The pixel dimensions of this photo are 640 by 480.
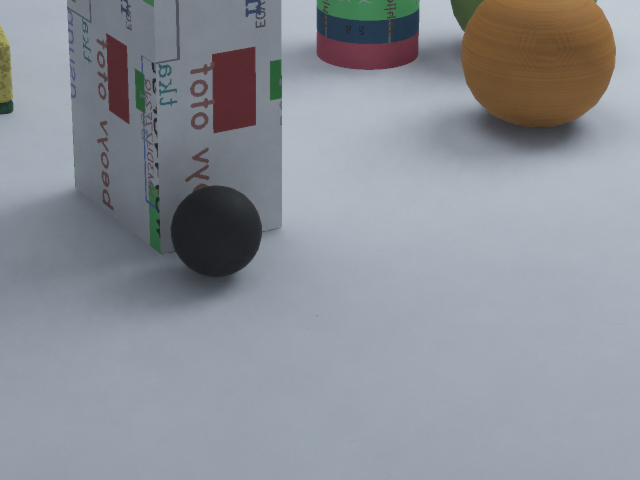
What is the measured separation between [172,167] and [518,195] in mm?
179

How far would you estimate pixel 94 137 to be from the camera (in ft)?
3.26

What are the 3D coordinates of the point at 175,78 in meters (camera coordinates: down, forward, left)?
(-0.070, 0.925, 0.063)

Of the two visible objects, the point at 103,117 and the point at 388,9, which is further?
the point at 388,9

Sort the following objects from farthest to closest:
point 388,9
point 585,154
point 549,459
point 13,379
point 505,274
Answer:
point 388,9 → point 585,154 → point 505,274 → point 13,379 → point 549,459

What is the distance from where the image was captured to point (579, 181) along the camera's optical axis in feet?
3.40

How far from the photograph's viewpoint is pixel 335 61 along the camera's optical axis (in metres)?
1.20

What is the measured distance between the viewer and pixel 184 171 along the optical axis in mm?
944

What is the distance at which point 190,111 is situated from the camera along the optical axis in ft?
3.07

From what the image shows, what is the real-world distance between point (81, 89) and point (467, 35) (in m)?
0.21

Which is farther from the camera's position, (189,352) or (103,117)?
(103,117)

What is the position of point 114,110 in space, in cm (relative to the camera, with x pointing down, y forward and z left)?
(-5.9, 96.6, 9.3)

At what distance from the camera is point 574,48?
1.06 m

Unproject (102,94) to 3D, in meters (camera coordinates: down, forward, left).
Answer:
(-0.067, 0.975, 0.099)

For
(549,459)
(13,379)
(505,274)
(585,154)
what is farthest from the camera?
(585,154)

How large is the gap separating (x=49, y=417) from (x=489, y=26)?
0.37m

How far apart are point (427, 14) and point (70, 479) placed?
581mm

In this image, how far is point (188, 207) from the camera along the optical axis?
91.6 centimetres

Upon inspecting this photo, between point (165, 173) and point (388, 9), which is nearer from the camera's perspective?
point (165, 173)

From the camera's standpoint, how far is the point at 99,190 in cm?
100.1

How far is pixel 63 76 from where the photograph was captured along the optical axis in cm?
117.7

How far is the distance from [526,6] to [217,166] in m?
0.21

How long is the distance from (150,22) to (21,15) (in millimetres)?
383
